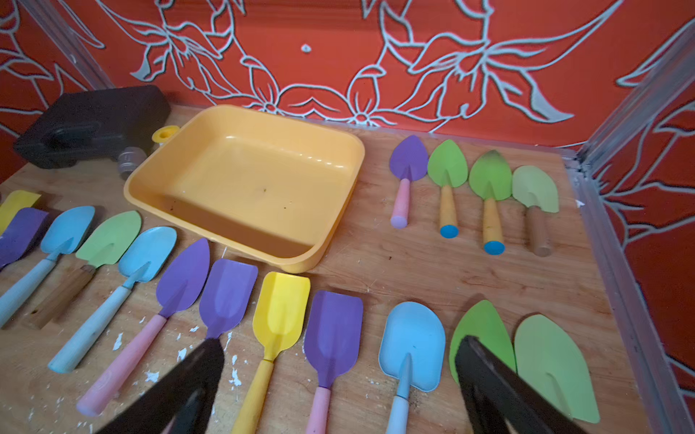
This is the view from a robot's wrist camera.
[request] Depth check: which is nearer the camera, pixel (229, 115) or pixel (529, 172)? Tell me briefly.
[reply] Pixel (529, 172) is closer to the camera.
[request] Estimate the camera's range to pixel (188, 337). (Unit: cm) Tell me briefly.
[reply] Roughly 32.7 cm.
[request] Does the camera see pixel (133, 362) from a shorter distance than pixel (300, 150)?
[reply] Yes.
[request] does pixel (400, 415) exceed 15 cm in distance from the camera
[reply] Yes.
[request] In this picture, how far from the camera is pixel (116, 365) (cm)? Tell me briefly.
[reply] The camera is 28.5 cm from pixel (116, 365).
